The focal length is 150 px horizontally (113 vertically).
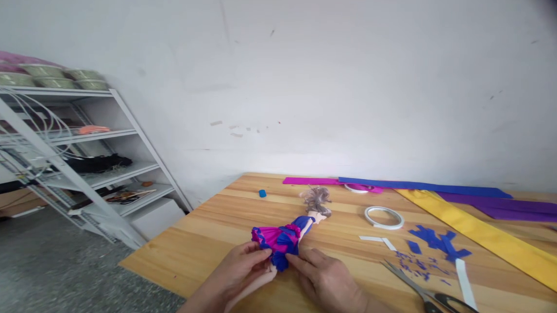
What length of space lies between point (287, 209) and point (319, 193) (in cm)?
14.8

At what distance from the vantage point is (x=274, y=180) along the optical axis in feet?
2.357

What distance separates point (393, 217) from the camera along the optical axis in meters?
0.420

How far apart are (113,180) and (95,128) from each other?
15.26 inches

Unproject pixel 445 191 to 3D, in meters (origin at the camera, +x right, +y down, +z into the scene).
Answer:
(0.576, 0.160, 0.507)

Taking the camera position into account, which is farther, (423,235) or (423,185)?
(423,185)

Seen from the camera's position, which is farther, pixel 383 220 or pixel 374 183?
pixel 374 183

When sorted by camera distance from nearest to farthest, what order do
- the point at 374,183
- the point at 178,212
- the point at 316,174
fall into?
the point at 374,183 < the point at 316,174 < the point at 178,212

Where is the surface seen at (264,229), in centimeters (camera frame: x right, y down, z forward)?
(-3.4, 22.9, 35.0)

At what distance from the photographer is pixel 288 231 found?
345mm

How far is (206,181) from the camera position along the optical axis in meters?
1.072

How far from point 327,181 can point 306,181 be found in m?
0.090

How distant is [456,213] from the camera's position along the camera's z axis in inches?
16.33

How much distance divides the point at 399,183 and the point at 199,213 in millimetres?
757

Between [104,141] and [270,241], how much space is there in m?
1.568

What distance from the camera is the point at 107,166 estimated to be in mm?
863

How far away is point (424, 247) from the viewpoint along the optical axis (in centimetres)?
32.9

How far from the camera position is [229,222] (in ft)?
1.564

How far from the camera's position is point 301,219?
1.281 feet

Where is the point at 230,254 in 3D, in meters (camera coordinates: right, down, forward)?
(-0.087, 0.235, 0.266)

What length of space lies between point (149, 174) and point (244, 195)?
1201mm

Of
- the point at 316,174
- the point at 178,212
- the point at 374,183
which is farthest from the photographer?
the point at 178,212

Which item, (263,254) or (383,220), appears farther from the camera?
(383,220)
